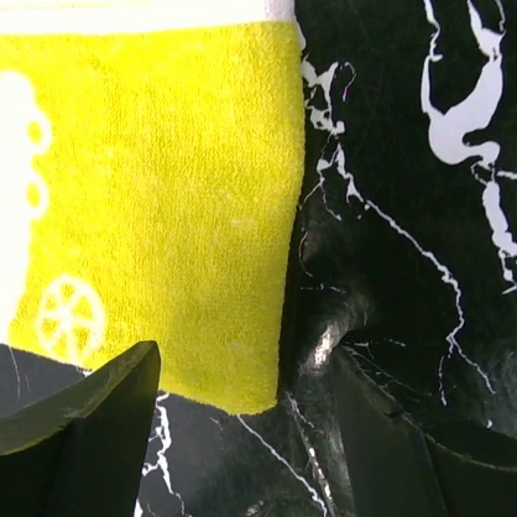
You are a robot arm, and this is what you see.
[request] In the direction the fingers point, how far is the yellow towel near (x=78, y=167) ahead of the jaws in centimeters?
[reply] 5.4 cm ahead.
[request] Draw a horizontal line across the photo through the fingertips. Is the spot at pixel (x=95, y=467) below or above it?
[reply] In the photo, the spot at pixel (x=95, y=467) is below the fingertips.
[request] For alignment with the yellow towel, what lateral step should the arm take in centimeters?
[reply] That's 5.6 cm to the left.
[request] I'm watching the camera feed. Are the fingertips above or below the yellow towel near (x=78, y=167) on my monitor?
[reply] In the camera image, the fingertips are below the yellow towel near (x=78, y=167).
